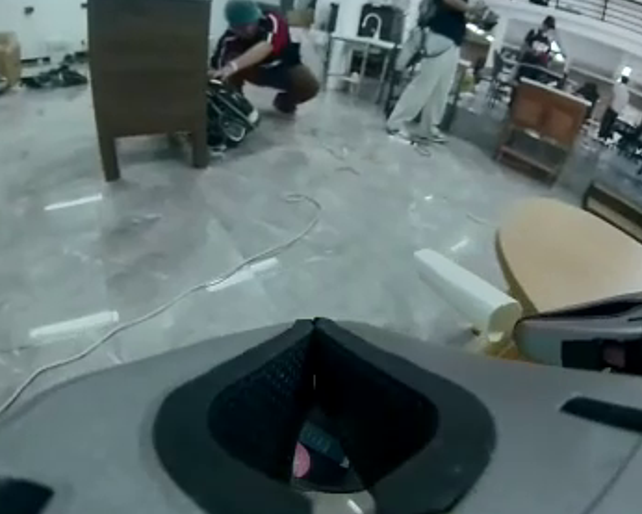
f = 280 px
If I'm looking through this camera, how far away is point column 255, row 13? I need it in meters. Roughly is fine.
Around 1.20 m.

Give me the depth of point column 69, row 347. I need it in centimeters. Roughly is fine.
Around 53 cm.

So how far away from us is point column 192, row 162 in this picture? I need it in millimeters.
Around 1226 mm.

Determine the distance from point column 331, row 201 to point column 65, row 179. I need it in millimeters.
Around 1186 mm.

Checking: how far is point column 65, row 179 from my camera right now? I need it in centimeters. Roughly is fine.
Around 92 cm.

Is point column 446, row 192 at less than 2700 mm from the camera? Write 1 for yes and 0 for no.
1

